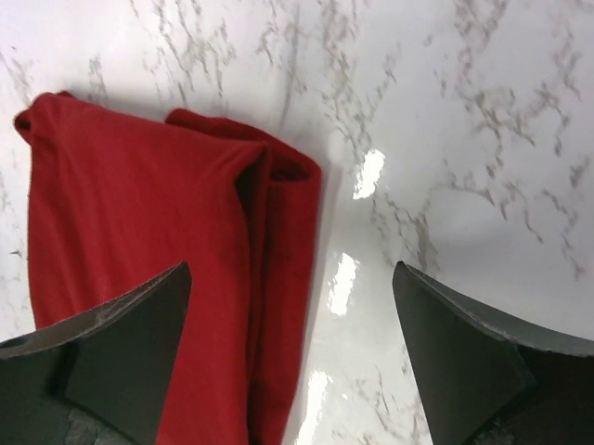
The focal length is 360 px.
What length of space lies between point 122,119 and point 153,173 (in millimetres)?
43

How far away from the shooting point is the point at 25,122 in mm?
260

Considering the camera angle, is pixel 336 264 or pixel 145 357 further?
pixel 336 264

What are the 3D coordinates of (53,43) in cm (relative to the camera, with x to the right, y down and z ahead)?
(-17.3, -12.9, 25.7)

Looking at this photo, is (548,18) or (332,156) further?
(332,156)

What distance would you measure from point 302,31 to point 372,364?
6.15 inches

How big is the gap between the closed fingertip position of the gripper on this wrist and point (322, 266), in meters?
0.032

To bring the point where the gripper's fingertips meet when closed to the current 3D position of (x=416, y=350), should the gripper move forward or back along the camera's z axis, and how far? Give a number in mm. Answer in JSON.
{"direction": "back", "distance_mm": 24}

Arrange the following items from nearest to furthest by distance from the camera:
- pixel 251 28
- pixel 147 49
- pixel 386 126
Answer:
pixel 386 126 → pixel 251 28 → pixel 147 49

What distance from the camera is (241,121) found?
18.4 centimetres

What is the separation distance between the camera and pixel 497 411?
0.244 ft

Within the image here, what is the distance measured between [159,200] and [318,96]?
0.093 m

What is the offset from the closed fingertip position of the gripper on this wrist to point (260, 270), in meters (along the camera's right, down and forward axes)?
(-0.014, 0.001, 0.021)

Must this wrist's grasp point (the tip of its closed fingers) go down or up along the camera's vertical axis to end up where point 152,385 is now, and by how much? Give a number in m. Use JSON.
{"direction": "down", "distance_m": 0.029}

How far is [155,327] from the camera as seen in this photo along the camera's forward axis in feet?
0.369

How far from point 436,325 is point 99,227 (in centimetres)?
20.0

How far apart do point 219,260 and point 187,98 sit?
0.321ft

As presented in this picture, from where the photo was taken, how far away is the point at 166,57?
202mm

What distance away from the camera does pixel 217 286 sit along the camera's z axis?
0.168 m

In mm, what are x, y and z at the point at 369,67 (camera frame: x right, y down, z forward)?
(30, -63, 145)

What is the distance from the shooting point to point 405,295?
0.136m

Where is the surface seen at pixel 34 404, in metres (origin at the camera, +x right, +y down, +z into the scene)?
(-0.045, 0.031, 0.062)

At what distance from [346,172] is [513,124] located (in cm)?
6.5

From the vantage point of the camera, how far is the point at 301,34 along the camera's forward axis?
15.7 centimetres

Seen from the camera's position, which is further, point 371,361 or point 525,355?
point 371,361

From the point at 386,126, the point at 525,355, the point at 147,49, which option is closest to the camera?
the point at 525,355

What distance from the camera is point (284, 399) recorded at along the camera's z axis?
0.638 ft
